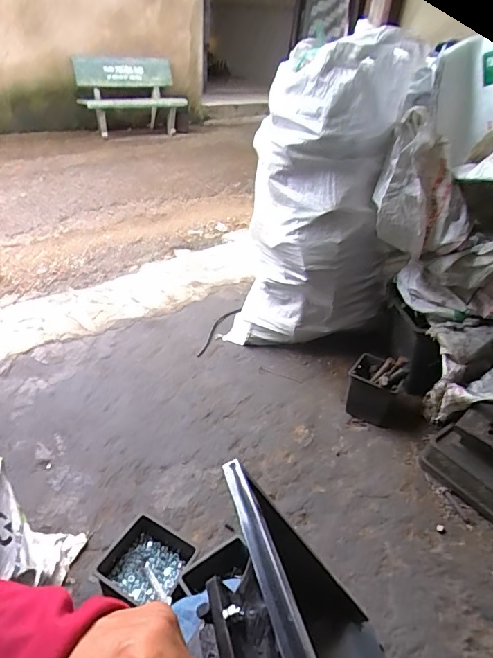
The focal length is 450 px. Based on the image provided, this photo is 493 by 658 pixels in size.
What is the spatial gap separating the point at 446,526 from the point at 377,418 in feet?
0.973

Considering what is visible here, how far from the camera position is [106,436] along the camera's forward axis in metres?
1.105

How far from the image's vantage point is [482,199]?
1111 mm

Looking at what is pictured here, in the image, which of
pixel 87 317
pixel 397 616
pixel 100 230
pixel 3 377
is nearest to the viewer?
pixel 397 616

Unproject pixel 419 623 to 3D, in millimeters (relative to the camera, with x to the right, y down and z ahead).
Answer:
(311, 529, 810)

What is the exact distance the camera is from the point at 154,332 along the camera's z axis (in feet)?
4.897

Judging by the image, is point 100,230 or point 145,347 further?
point 100,230

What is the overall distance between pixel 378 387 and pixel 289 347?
37.5 centimetres

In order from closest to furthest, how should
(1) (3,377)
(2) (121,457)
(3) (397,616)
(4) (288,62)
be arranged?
(3) (397,616)
(2) (121,457)
(1) (3,377)
(4) (288,62)

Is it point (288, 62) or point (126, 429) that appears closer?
point (126, 429)

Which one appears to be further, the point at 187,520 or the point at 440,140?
the point at 440,140

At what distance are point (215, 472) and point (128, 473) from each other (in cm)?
20.0

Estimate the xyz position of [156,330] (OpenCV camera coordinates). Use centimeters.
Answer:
(-30.0, 0.3, 150.5)

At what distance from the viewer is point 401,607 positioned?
83.2cm

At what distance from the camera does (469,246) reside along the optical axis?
3.517 feet

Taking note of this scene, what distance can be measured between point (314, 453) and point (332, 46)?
102.1cm

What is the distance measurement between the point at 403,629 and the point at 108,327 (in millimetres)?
1170

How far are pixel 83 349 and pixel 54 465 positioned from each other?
45.4cm

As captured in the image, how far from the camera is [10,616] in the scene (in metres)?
0.249

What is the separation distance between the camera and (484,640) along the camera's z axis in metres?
0.793

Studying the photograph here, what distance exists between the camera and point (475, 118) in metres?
1.453

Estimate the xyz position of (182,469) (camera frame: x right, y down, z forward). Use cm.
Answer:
(-14.8, 32.6, 104.0)

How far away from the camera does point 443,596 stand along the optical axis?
2.793 ft
